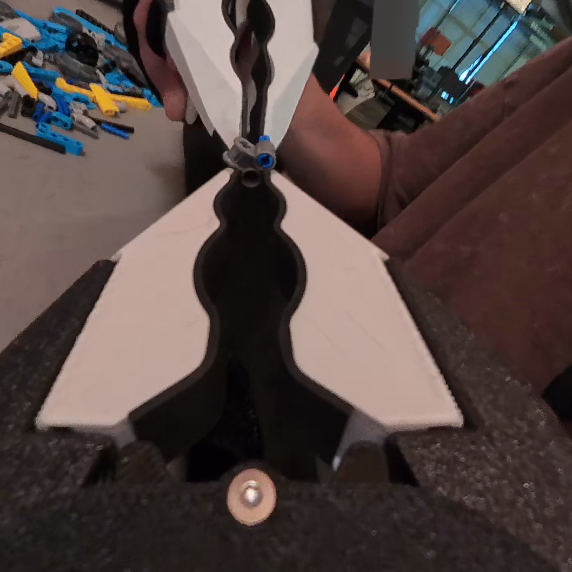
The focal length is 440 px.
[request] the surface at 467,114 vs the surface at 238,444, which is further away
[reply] the surface at 467,114
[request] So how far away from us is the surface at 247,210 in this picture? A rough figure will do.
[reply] 0.14m
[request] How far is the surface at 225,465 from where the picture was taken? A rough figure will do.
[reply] 0.20m
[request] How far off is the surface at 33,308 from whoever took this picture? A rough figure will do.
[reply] 0.20m
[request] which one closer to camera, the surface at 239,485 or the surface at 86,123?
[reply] the surface at 239,485
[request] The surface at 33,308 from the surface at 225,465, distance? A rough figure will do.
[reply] 0.11m
